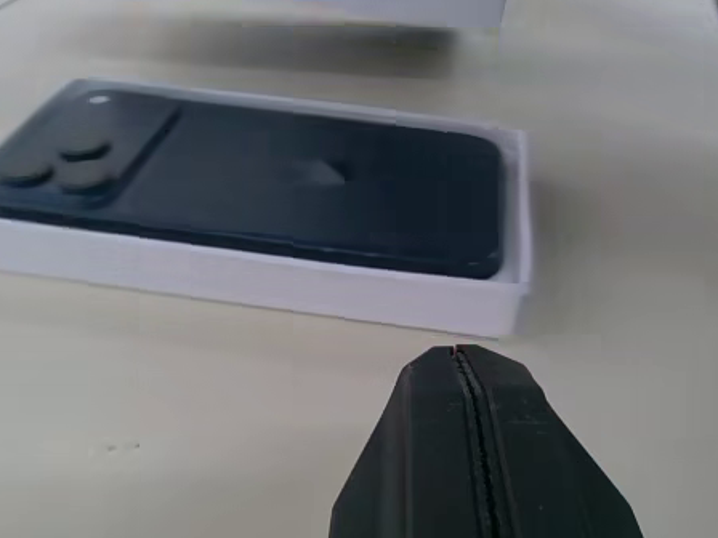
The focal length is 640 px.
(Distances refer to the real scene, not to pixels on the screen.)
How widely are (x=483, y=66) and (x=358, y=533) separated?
11.30 inches

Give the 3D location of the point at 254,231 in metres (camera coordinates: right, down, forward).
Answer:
(-0.029, -0.010, 0.180)

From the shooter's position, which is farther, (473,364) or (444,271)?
(444,271)

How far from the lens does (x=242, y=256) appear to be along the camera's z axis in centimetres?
17.9

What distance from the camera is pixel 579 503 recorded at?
6.1 cm

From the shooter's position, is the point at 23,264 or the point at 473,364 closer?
the point at 473,364

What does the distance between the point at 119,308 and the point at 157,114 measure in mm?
74

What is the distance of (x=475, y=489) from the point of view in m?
0.061

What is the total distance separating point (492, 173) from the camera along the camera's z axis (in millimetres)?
205

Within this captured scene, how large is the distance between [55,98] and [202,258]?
10.4 centimetres

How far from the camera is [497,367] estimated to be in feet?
0.269

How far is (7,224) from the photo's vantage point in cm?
18.7

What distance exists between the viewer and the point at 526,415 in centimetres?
7.0

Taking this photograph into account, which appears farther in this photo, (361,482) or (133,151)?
(133,151)

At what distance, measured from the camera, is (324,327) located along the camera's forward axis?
0.606 feet

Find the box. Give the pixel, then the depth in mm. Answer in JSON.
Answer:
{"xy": [234, 279], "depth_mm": 184}

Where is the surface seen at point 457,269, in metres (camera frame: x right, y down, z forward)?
(0.027, 0.000, 0.173)

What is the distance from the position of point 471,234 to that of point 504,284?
0.020 metres
